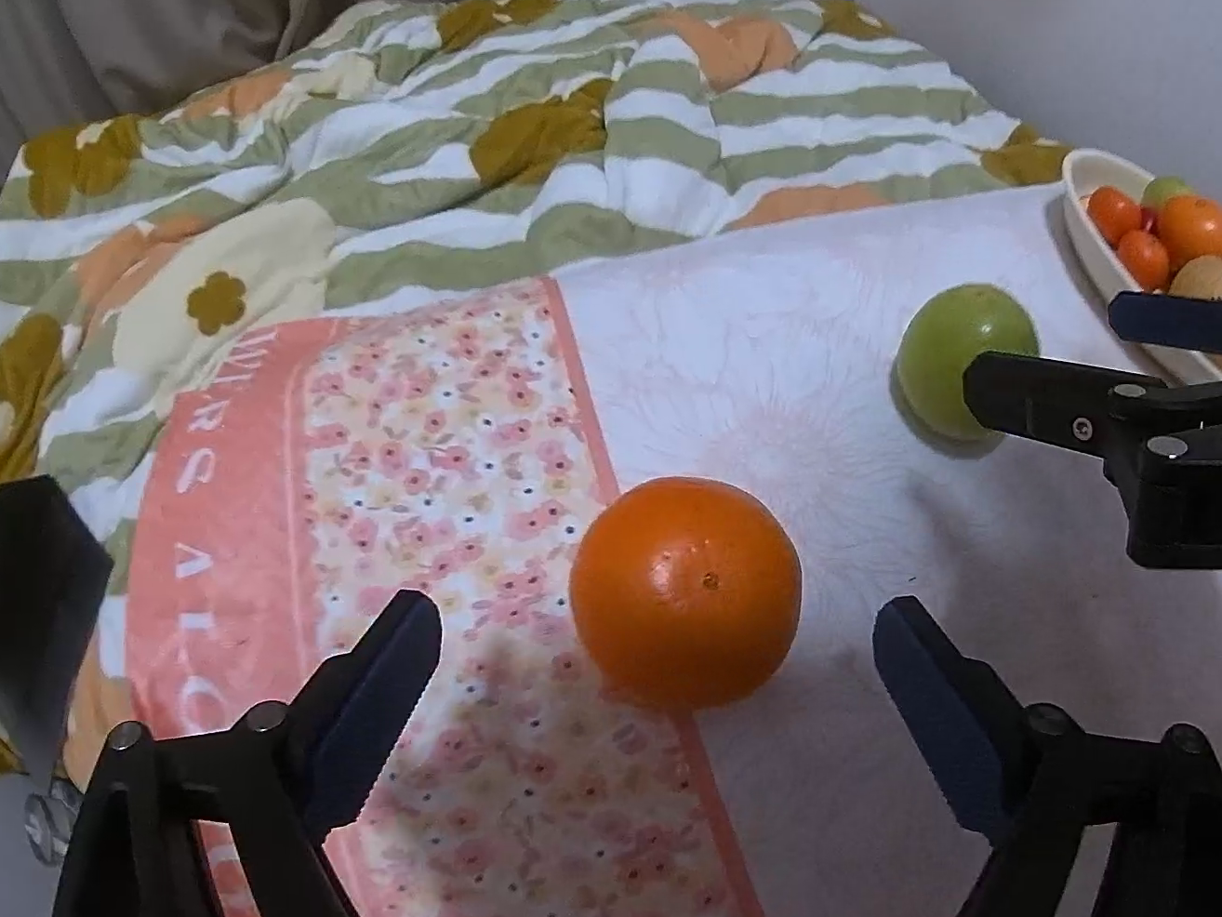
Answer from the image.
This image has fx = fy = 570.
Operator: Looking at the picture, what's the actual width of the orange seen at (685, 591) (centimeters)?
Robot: 5.5 cm
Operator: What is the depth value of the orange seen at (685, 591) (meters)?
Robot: 0.120 m
